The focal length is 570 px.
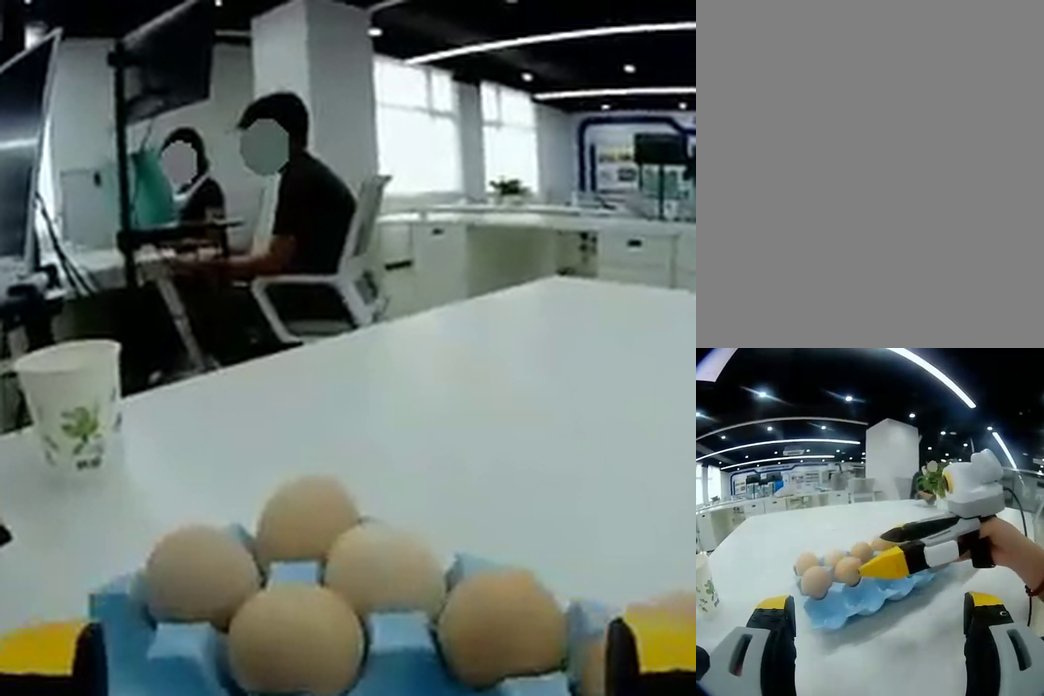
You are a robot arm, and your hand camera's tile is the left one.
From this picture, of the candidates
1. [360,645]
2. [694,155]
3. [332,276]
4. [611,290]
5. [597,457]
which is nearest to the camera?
[360,645]

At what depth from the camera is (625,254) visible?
95.95 inches

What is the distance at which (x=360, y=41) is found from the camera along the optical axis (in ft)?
13.963

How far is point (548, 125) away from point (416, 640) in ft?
21.502

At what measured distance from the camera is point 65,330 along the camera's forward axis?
1867 mm

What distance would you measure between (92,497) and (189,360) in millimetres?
1799

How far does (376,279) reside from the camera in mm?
2212

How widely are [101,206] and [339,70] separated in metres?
2.098

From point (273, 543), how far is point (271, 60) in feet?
15.249

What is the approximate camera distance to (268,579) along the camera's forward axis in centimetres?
18.7

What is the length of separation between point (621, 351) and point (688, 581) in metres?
0.379

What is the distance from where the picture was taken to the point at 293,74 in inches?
158.63

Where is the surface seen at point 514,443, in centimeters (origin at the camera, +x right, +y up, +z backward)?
(11.2, -6.4, -36.9)

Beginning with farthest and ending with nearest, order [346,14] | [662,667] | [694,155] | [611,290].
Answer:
[694,155]
[346,14]
[611,290]
[662,667]

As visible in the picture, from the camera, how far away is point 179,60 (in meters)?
1.495

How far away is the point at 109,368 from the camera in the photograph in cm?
33.0

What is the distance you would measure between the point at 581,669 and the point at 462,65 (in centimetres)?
653.1

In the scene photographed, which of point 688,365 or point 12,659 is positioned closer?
point 12,659

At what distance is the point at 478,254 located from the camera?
320.7cm

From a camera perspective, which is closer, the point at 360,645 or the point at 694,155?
the point at 360,645

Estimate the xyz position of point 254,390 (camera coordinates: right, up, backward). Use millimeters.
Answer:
(-84, -38, -510)

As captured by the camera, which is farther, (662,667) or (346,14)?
(346,14)

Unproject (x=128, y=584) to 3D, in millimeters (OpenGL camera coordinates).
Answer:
(-81, -87, -186)
